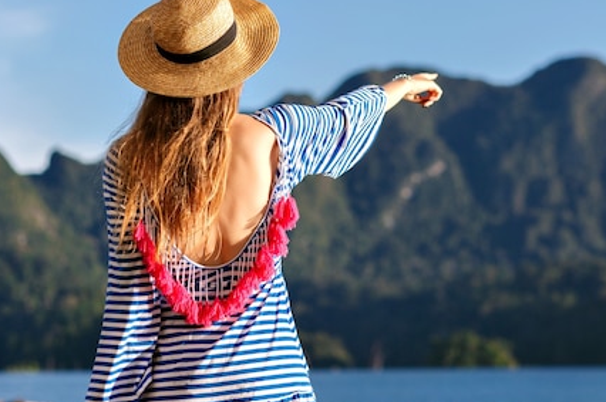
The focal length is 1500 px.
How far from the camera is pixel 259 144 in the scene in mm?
2362

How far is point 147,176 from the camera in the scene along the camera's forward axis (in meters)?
2.36

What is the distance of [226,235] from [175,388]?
0.84ft

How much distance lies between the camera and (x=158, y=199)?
237cm

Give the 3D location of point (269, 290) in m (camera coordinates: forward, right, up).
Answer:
(2.36, -0.05, -0.14)

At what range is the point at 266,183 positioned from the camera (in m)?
2.39

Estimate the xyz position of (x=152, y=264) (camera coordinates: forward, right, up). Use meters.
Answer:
(2.36, -0.24, -0.10)

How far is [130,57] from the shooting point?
8.01 ft

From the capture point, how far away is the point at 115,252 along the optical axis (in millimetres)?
2397

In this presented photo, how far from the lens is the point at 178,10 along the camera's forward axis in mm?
2391

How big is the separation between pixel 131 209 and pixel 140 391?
287 mm

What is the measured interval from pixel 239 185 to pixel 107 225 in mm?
253

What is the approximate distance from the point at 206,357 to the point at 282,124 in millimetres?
389

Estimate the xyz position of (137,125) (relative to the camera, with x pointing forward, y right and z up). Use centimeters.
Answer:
(242, -27, 12)

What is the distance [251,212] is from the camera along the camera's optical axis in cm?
239

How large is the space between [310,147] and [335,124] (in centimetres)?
6

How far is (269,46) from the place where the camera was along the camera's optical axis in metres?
2.40

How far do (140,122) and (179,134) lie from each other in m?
0.10
